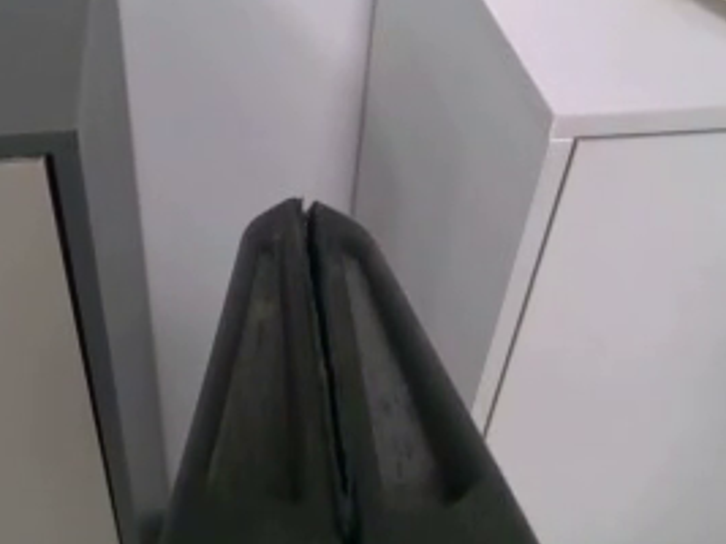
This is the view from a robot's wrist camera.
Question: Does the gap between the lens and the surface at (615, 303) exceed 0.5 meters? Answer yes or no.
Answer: No.

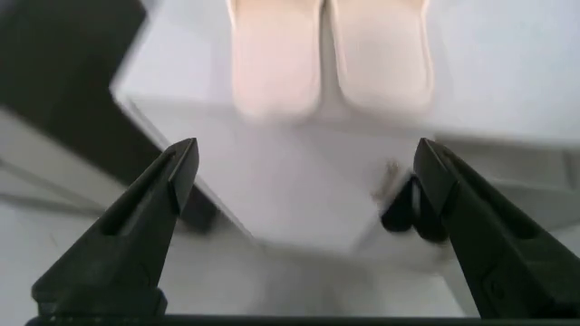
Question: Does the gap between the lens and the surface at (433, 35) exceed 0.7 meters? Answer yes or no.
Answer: No.

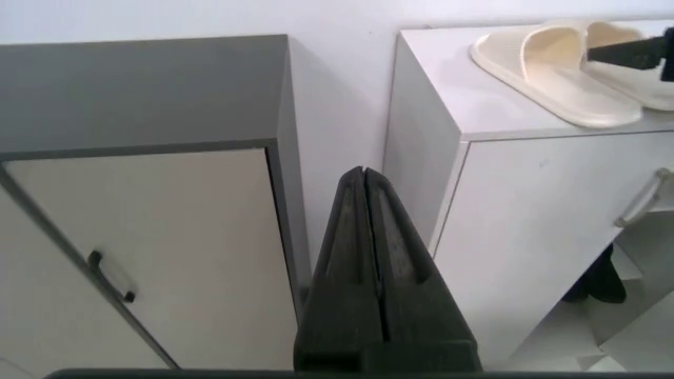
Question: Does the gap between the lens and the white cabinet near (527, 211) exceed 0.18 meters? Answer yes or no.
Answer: Yes.

